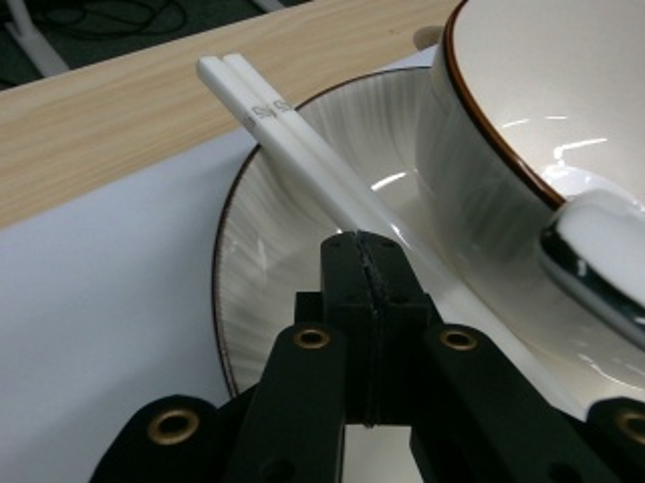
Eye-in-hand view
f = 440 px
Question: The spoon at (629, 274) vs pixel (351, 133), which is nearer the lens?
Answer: spoon at (629, 274)

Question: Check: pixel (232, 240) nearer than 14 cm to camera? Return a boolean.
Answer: true

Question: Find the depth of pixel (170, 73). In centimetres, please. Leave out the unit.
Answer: 22.2

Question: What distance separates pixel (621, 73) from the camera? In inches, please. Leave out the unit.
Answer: 5.3

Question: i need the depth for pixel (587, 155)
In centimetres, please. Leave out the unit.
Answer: 14.0

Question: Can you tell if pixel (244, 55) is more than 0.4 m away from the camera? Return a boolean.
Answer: false

